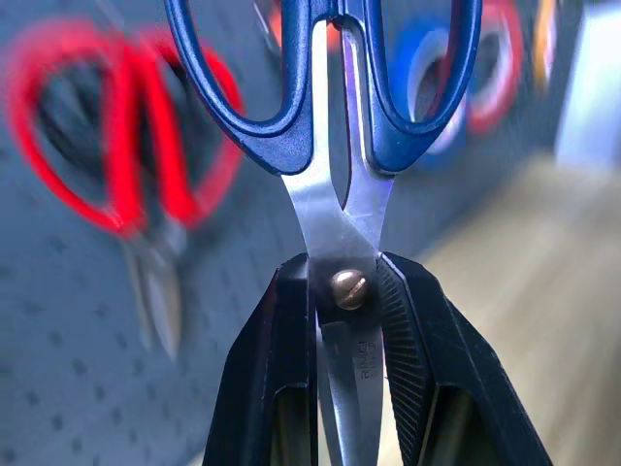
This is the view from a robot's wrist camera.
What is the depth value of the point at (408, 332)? 7.1 cm.
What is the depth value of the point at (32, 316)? 20.2 cm.
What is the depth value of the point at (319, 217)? 8.9 cm.
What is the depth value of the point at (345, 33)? 8.5 cm.
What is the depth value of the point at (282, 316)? 7.4 cm.
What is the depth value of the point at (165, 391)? 27.9 cm.
